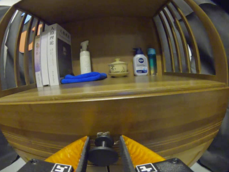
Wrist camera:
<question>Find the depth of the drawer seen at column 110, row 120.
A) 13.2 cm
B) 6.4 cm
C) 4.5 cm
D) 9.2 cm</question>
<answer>A</answer>
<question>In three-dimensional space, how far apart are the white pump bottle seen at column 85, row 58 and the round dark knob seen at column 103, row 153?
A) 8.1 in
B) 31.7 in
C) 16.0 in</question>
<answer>C</answer>
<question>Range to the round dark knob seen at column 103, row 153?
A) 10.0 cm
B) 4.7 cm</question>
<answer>A</answer>
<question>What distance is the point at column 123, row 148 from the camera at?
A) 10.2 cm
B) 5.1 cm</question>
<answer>A</answer>
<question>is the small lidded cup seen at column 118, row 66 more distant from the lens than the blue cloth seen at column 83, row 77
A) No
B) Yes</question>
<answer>B</answer>
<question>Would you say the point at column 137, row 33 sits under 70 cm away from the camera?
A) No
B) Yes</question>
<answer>B</answer>
